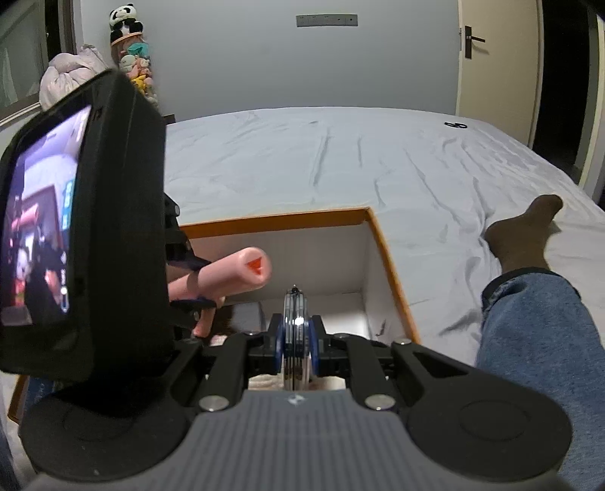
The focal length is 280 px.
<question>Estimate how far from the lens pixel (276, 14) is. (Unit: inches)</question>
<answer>Pixel (276, 14) sits about 53.1 in away.</answer>
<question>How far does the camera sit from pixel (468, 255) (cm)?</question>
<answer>The camera is 34.2 cm from pixel (468, 255).</answer>
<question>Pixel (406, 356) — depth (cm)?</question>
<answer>7.5 cm from the camera.</answer>
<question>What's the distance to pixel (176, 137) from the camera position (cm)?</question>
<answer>Around 92.5 cm.</answer>
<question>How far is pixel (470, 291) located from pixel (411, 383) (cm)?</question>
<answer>Close to 28.9 cm.</answer>
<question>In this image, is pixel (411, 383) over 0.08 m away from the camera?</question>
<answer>No</answer>
